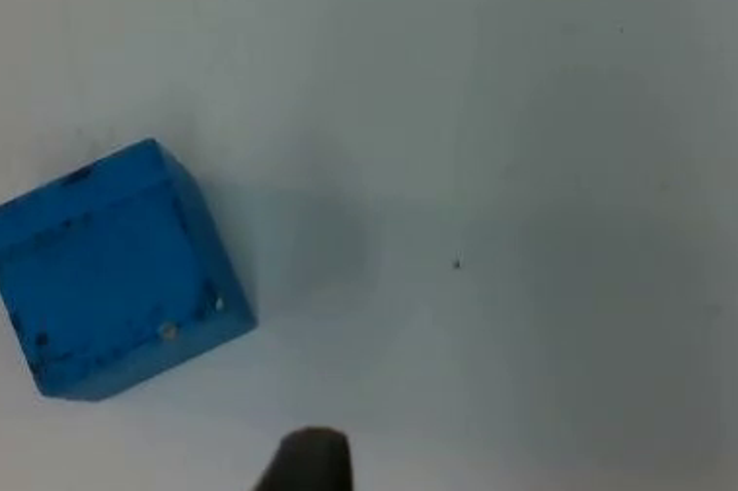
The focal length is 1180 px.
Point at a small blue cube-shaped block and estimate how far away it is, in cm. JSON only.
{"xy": [113, 269], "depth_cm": 29.8}
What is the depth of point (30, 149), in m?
0.359
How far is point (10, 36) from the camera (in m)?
0.368
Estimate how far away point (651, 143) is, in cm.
35.0
